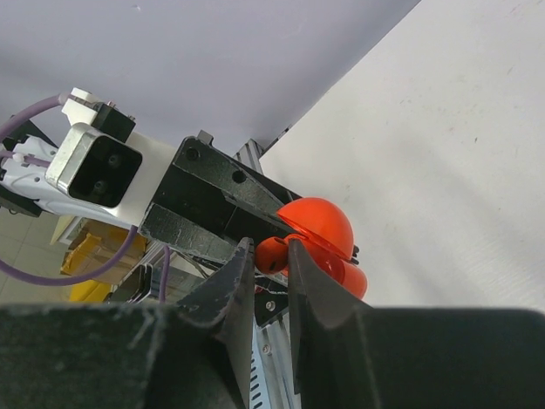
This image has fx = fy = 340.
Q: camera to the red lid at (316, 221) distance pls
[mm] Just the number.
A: 146
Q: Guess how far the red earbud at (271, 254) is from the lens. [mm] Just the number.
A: 146
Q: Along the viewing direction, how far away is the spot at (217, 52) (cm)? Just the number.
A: 61.8
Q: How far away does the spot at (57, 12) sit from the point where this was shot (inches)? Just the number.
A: 20.8
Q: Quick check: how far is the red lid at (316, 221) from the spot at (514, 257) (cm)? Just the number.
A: 24.5
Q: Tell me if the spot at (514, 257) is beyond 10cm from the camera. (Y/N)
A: Y
